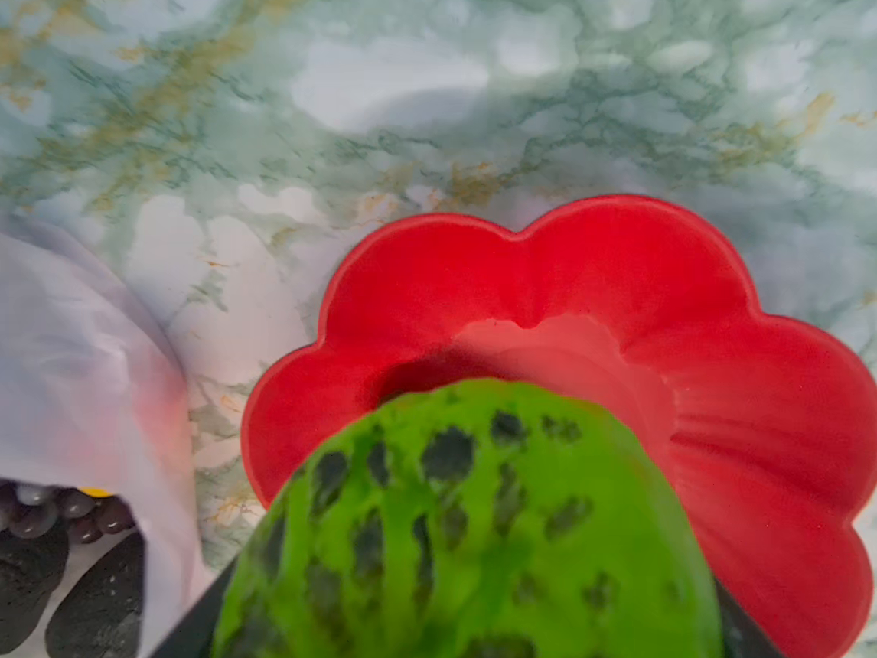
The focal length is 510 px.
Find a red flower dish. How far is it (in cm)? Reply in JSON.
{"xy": [604, 304], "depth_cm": 22.3}
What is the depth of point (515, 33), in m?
0.21
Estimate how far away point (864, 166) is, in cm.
20.5
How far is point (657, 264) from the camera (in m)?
0.19
